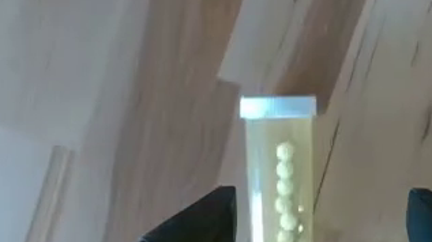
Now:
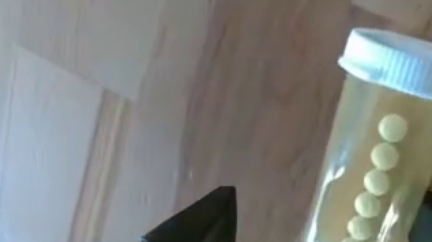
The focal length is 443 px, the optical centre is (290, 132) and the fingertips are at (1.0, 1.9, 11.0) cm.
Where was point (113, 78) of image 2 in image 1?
[62, 137]
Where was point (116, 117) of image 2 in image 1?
[63, 164]
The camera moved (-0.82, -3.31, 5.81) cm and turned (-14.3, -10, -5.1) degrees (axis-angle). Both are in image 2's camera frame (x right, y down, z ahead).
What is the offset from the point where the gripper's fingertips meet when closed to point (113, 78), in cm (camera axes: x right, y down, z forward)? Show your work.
In image 1: (62, 137)
Lens distortion: small
Corrected for the turn = (62, 137) rotated by (14.3, 10, 5.1) degrees = (152, 11)
Disparity in y = 11 - 78 = -67 px
Pixels from centre = 11 - 132 = -121 px
Depth = (focal length · move down - pixels from centre · move ahead) / disparity = (443 · (-3.31) - (-121) · 5.81) / (-67) = (-1466.33 - (-703.01)) / (-67) = -763.32 / (-67) = 11.4 cm
Right of the camera = (x - centre x) · depth / focal length = (113 - 290) · 11.4 / 443 = -4.6 cm
Down from the camera = (y - centre y) · depth / focal length = (78 - 132) · 11.4 / 443 = -1.4 cm
From the fingertips = (right, down, depth) - fingertips = (-4.6, -1.4, 11.4) - (1.0, 1.9, 11.0) = (-5.6, -3.3, 0.4) cm
Between the fingers? no
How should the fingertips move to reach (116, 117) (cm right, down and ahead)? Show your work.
In image 1: (63, 164)
Lens distortion: small
Corrected for the turn = (63, 164) rotated by (14.3, 10, 5.1) degrees = (154, 38)
Disparity in y = 38 - 117 = -79 px
Pixels from centre = 38 - 132 = -94 px
Depth = (focal length · move down - pixels from centre · move ahead) / disparity = (443 · (-3.31) - (-94) · 5.81) / (-79) = (-1466.33 - (-546.14)) / (-79) = -920.19 / (-79) = 11.6 cm
Right of the camera = (x - centre x) · depth / focal length = (116 - 290) · 11.6 / 443 = -4.6 cm
Down from the camera = (y - centre y) · depth / focal length = (117 - 132) · 11.6 / 443 = -0.4 cm
From the fingertips = (right, down, depth) - fingertips = (-4.6, -0.4, 11.6) - (1.0, 1.9, 11.0) = (-5.6, -2.3, 0.6) cm
Between the fingers? no
